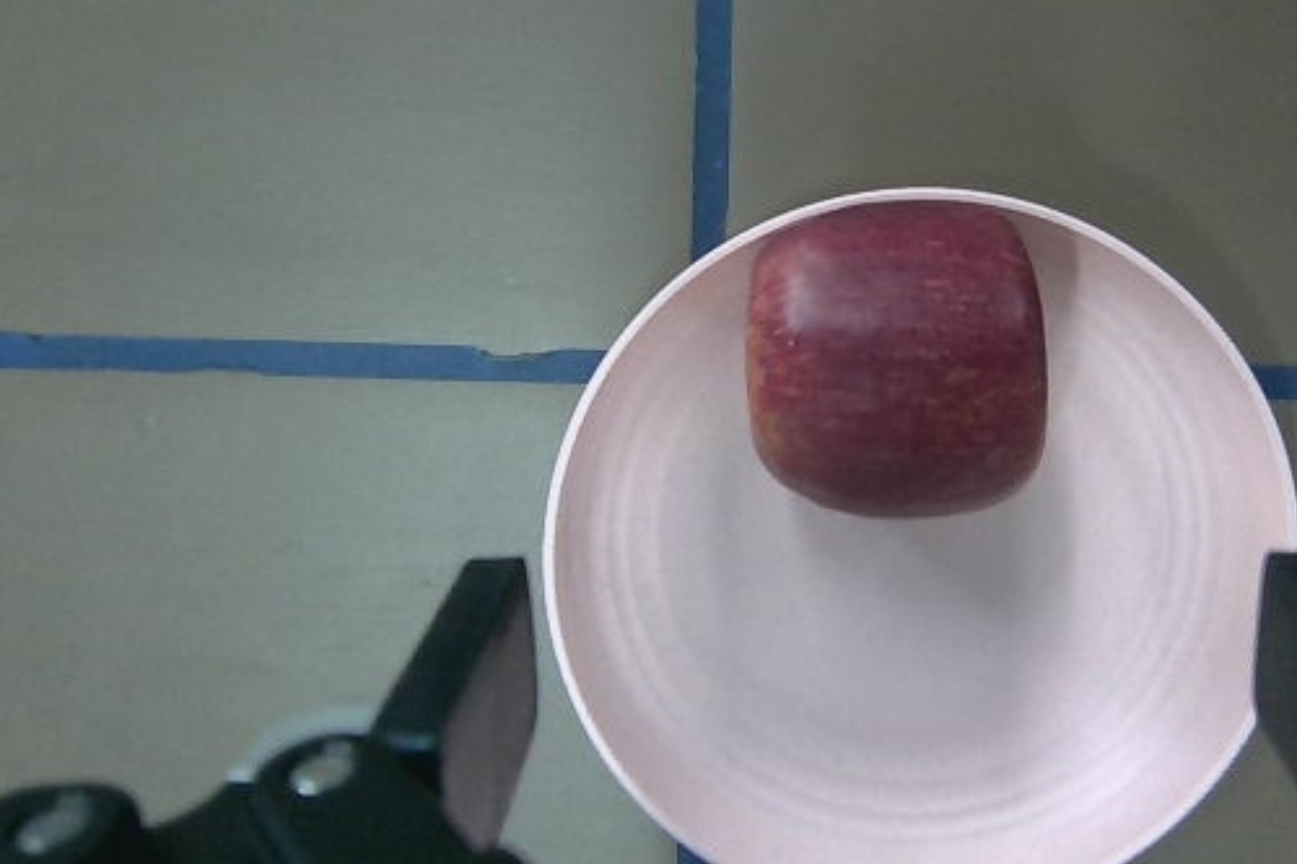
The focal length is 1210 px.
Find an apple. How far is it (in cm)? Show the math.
Location: (896, 361)
Opposite edges: (896, 201), (896, 515)
Apparent size = 515 - 201 = 314 px
Real size ≈ 7.1 cm
Depth = focal length × real size / apparent size = 1210 × 7.1 / 314 = 27.4 cm
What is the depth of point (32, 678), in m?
0.355
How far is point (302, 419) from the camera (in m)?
0.344
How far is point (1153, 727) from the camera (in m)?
0.337
